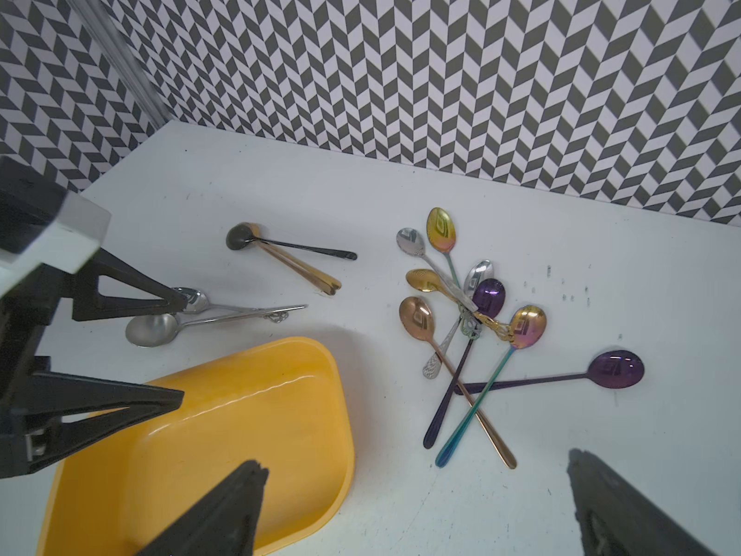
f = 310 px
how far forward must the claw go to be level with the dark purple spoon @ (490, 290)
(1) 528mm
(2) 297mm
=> 2
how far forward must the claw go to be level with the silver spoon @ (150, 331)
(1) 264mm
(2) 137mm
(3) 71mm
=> 1
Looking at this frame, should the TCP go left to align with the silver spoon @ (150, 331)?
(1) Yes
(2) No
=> 1
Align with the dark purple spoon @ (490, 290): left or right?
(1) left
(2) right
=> 2
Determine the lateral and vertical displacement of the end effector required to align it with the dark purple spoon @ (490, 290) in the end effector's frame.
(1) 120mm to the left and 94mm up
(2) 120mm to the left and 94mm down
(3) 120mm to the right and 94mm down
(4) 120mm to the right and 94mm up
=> 3
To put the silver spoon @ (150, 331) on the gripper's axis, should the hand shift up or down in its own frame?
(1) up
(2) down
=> 2
